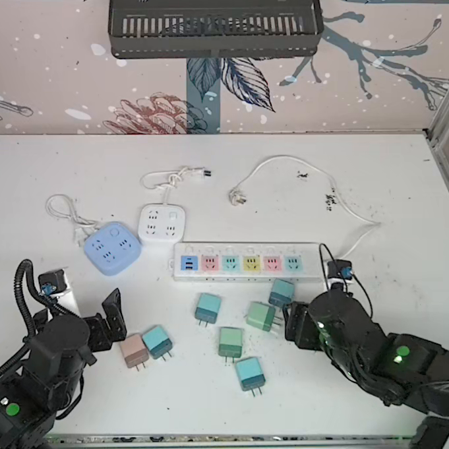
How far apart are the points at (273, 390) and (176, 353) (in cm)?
18.3
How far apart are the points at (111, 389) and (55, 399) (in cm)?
23.9
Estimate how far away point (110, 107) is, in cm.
122.1
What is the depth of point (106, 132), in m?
1.27
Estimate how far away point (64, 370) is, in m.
0.60
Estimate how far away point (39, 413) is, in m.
0.59
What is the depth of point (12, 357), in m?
0.62
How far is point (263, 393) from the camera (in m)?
0.83
